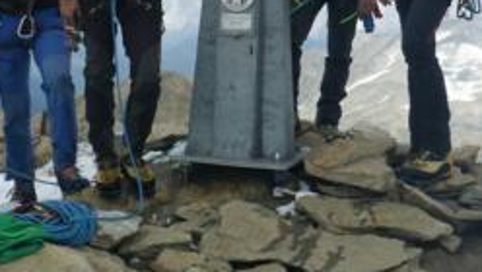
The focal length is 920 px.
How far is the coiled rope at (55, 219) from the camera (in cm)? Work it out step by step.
Edge pixels: (12, 213), (98, 222)
True span ≈ 35.8 cm
Apparent span = sqrt((98 - 12)^2 + (222 - 213)^2) = 86 px
Depth = focal length * true span / apparent span = 920 * 35.8 / 86 = 383.0 cm
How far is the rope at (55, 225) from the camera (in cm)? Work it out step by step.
Edge pixels: (15, 216), (97, 216)
True span ≈ 34.3 cm
Apparent span = 97 - 15 = 82 px
Depth = focal length * true span / apparent span = 920 * 34.3 / 82 = 384.8 cm
